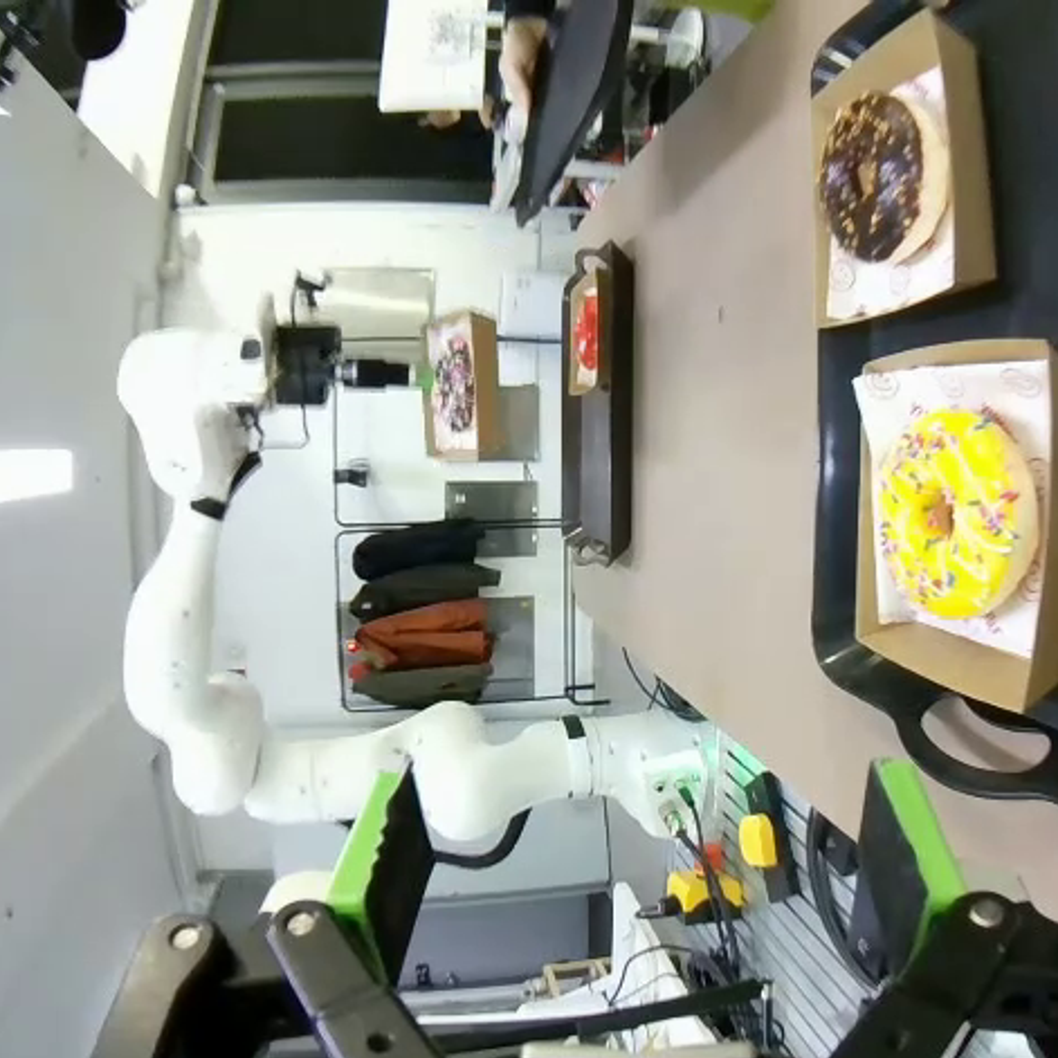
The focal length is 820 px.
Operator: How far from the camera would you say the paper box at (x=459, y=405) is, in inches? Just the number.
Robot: 29.9
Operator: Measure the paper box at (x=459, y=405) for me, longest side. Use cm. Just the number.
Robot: 14.1
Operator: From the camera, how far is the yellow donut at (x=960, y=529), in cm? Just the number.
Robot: 32.9
